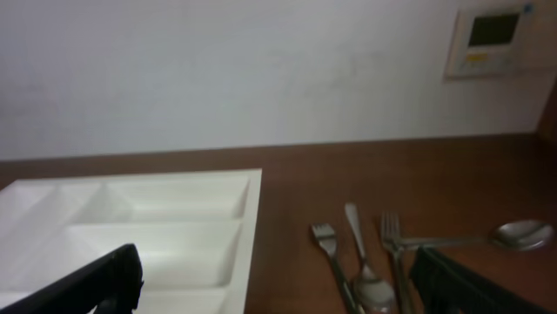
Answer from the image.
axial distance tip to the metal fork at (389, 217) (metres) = 0.275
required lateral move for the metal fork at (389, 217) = right
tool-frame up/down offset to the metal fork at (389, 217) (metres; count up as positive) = -0.188
